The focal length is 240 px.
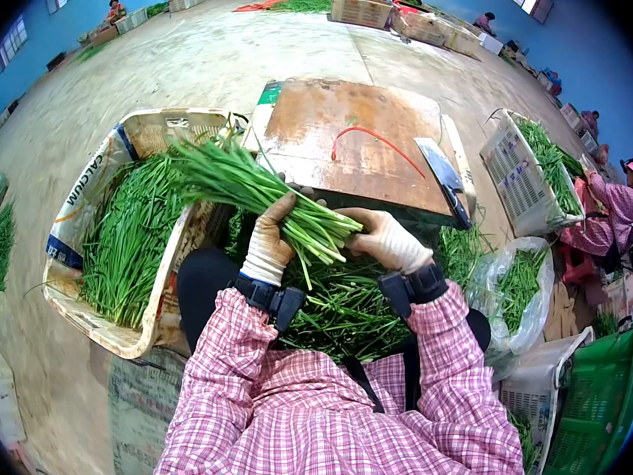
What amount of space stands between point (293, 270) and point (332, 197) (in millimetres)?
227

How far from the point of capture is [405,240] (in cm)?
32.4

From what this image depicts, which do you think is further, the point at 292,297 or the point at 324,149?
the point at 324,149

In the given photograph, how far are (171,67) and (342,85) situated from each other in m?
1.634

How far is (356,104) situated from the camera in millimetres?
617

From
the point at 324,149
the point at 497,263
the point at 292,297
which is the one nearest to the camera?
the point at 292,297

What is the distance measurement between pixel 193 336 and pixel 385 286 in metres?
0.326

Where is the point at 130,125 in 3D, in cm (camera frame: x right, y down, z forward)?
(-65.7, -40.5, 60.6)

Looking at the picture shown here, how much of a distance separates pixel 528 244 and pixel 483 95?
6.458ft

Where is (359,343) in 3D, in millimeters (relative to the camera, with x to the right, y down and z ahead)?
(122, 300, 635)

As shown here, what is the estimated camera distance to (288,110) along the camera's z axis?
1.855ft

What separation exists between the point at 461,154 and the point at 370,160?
0.354 meters

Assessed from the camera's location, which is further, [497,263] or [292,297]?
[497,263]

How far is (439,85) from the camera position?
1.557 meters

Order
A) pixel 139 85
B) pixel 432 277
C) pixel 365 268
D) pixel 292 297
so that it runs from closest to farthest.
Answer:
pixel 432 277 < pixel 292 297 < pixel 365 268 < pixel 139 85

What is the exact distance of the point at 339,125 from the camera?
0.569m

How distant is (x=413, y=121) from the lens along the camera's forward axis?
2.085ft

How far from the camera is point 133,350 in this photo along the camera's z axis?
0.339 meters

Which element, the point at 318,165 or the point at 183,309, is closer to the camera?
the point at 183,309

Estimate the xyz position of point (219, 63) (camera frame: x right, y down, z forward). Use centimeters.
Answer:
(-69.2, -126.5, 131.7)

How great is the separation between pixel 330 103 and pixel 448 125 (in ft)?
1.400

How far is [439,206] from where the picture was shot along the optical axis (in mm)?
522

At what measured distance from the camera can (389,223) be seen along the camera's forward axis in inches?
13.43
